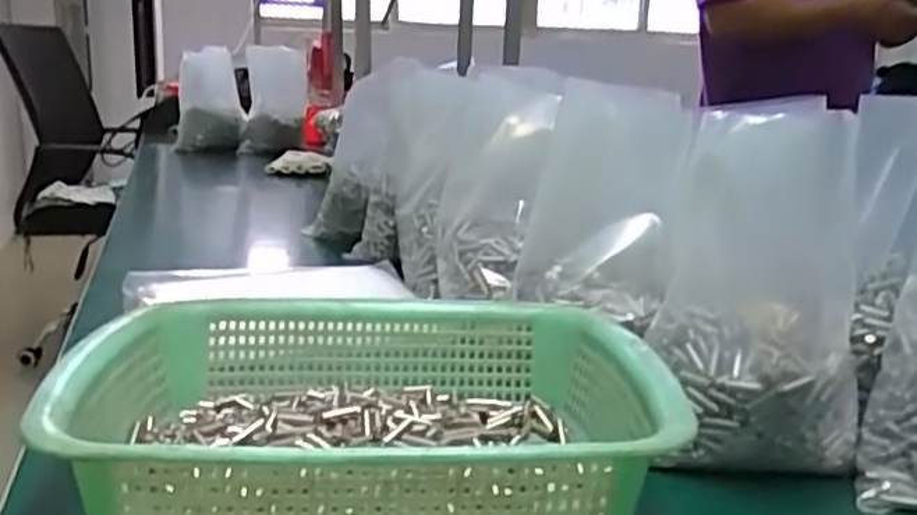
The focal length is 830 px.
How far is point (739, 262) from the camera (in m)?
0.48
